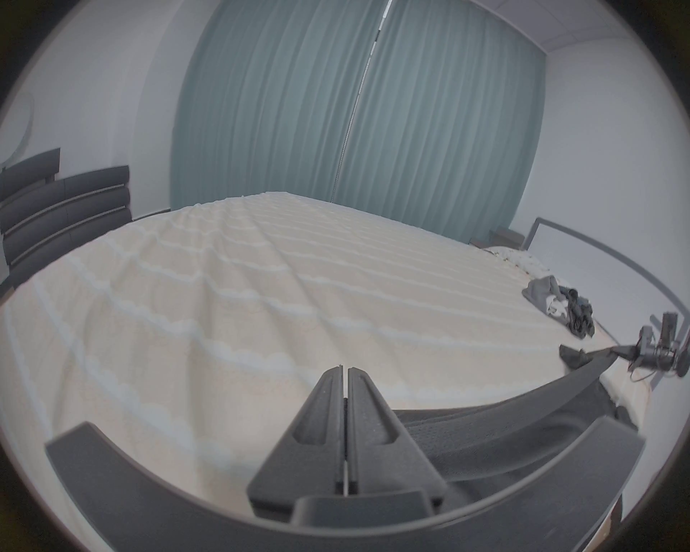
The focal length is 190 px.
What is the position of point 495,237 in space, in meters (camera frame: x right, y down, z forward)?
(1.460, -0.371, 1.476)

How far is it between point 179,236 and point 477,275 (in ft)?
2.65

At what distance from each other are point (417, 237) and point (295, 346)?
0.84 metres

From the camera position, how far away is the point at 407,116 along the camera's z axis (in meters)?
1.10

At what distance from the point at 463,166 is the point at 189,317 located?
1.84 m

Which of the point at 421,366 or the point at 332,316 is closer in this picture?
the point at 421,366

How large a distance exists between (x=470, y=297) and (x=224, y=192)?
1.86m

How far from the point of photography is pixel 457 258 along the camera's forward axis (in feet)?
2.23

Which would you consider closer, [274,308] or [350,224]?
[274,308]

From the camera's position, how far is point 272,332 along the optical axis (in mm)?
164

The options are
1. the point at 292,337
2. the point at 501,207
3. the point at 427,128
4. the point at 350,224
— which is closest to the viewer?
the point at 292,337

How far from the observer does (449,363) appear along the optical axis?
18.2 centimetres

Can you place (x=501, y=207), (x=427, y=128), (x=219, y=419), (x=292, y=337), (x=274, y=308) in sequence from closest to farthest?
(x=219, y=419)
(x=292, y=337)
(x=274, y=308)
(x=427, y=128)
(x=501, y=207)

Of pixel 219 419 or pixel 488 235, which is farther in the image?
pixel 488 235

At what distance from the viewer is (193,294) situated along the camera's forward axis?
17.1 centimetres

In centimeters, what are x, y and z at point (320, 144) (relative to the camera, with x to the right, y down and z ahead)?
(-17.8, -99.1, 122.9)

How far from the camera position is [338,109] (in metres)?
1.10

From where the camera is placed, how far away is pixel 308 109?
109.5 cm

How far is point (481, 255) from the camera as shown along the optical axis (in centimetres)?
96.4

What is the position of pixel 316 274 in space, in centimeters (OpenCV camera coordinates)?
(-4.2, -0.2, 28.3)

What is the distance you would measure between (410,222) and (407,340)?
1.47 meters

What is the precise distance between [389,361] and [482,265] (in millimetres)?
799

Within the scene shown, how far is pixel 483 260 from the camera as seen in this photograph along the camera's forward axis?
2.773 feet
